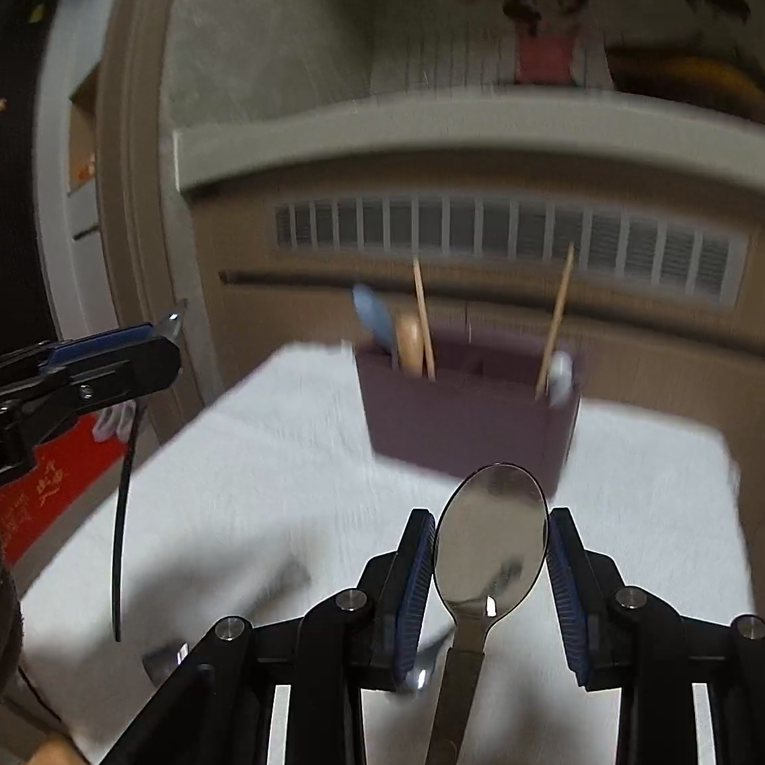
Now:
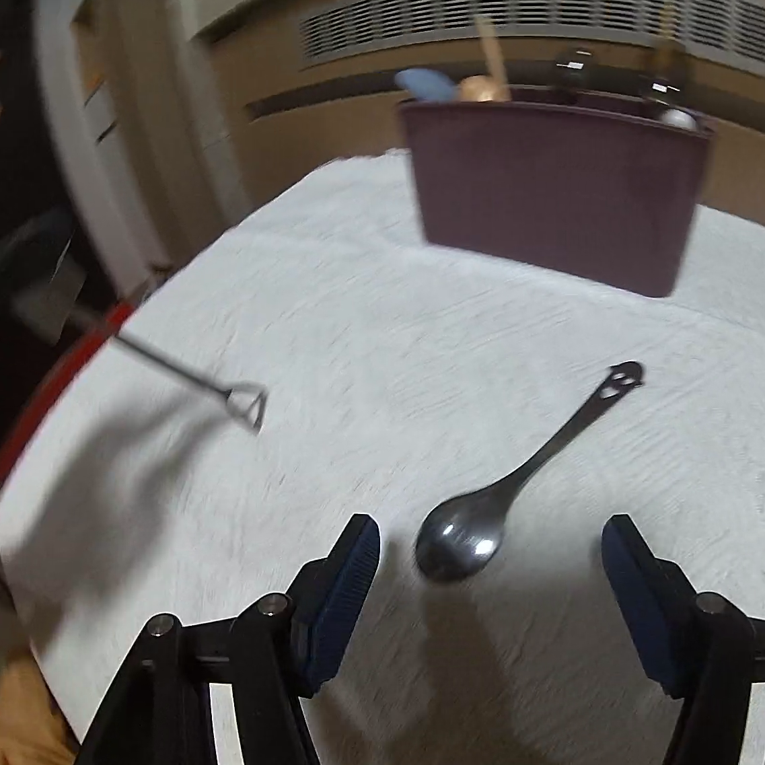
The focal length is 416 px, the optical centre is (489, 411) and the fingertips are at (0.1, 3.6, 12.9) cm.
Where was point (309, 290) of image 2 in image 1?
[289, 493]
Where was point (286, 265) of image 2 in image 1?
[267, 462]
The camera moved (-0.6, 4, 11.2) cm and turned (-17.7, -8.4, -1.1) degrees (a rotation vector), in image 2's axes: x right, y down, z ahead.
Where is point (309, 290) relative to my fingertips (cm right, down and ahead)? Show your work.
Same point in image 1: (289, 493)
Lens distortion: too large to triangulate
Estimated depth ~ 24.8 cm
Right of the camera ~ -11.9 cm
Down from the camera ~ -8.0 cm
Offset = (right, down, depth) - fingertips = (-11.9, -8.0, 24.8) - (0.1, 3.6, 12.9) = (-12.0, -11.6, 11.9) cm
Between the fingers? no
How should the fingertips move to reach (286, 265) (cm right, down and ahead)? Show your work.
Same point in image 1: (267, 462)
Lens distortion: too large to triangulate
Estimated depth ~ 27.4 cm
Right of the camera ~ -15.4 cm
Down from the camera ~ -11.1 cm
Offset = (right, down, depth) - fingertips = (-15.4, -11.1, 27.4) - (0.1, 3.6, 12.9) = (-15.5, -14.7, 14.5) cm
Between the fingers? no
